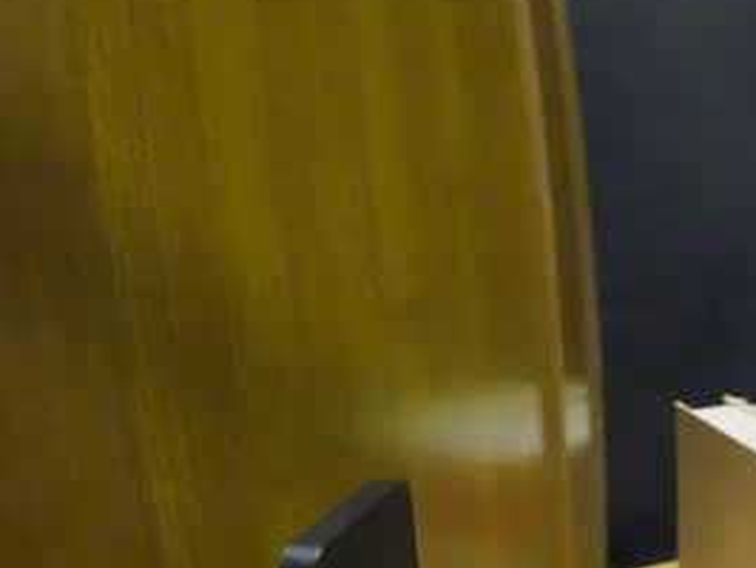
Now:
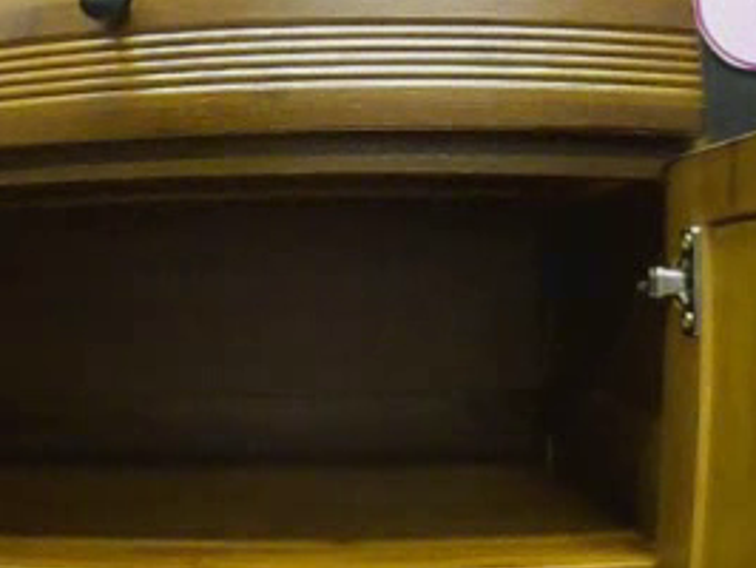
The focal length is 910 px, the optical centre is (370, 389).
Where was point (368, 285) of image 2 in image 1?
hidden
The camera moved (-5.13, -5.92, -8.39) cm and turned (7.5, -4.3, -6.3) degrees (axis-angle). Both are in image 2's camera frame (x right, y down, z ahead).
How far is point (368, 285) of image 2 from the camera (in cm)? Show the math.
Match in image 1: hidden, so can't triangulate
Estimated depth ≈ 84.0 cm
